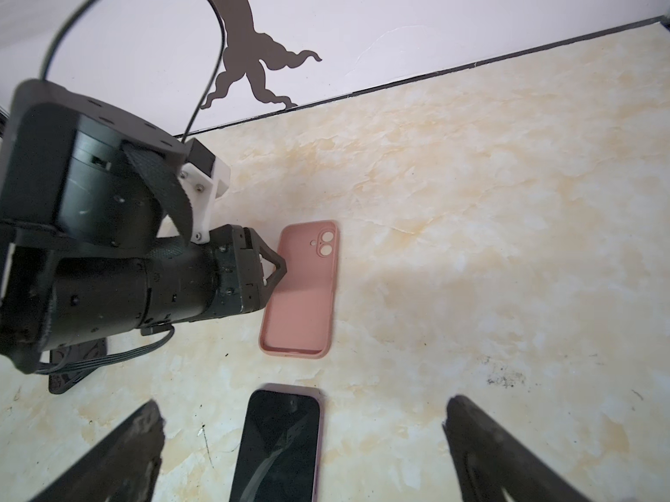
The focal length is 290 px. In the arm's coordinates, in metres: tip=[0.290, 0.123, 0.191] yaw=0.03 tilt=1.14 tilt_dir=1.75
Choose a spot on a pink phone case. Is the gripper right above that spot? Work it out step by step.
Pink phone case: at (301, 293)
Going straight down, the gripper lands at: (373, 454)
Error right in the picture ≈ -0.056 m
Error up in the picture ≈ 0.141 m
Picture right, in the arm's axes = (cos(yaw), sin(yaw)) = (cos(0.03), sin(0.03)) = (1.000, 0.030)
Picture up, in the arm's axes = (-sin(yaw), cos(yaw)) = (-0.030, 1.000)
Move = error right * picture right + error up * picture up = -0.056 * (1.000, 0.030) + 0.141 * (-0.030, 1.000) = (-0.060, 0.139) m
New position = tip + move = (0.290, 0.123) + (-0.060, 0.139) = (0.230, 0.262) m
Length of the move = sqrt((-0.060)^2 + 0.139^2) = 0.151 m
Lined up (within 0.02 m)? 0.151 >= 0.02, so no
